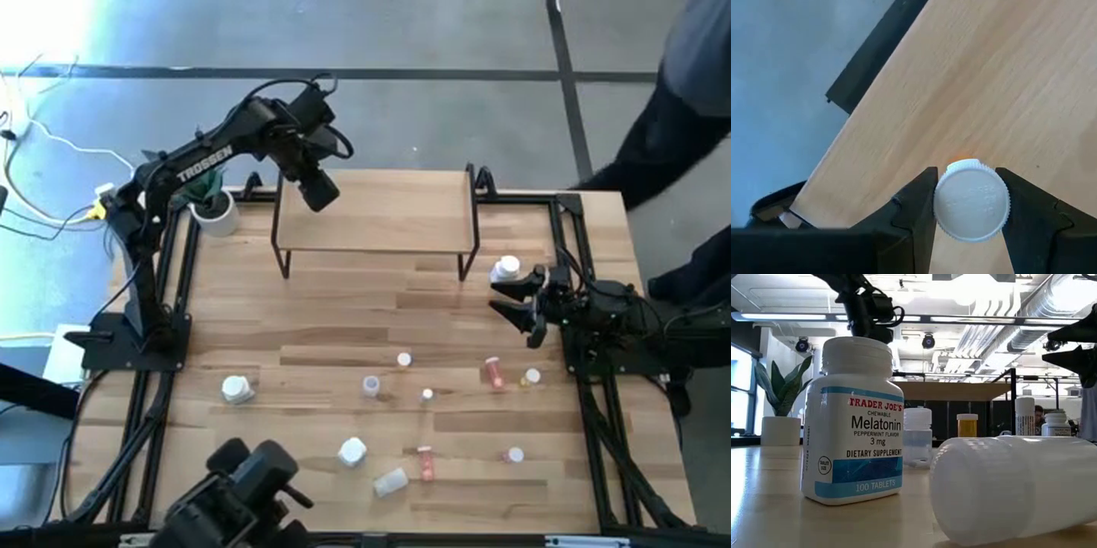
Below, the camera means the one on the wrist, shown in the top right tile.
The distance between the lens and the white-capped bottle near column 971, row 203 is 8.2 cm.
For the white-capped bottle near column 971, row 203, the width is 2.6 cm.
